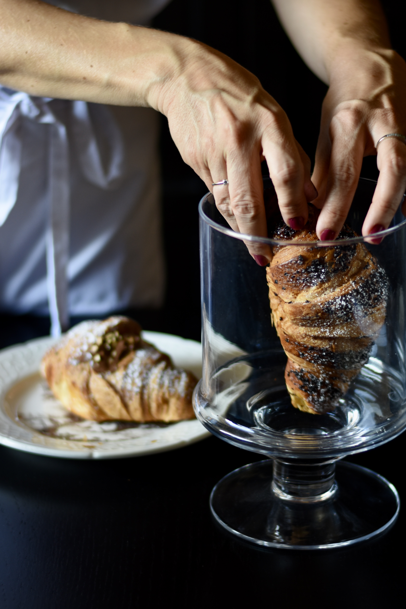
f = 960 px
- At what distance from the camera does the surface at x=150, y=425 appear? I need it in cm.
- 81.3cm
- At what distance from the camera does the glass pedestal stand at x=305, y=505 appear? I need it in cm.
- 69.9cm
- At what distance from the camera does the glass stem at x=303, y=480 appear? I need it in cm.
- 69.6cm
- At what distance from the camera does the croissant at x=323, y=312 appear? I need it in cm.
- 62.3cm
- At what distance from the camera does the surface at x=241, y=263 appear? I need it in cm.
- 69.4cm
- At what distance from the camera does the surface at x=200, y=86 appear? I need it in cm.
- 64.2cm
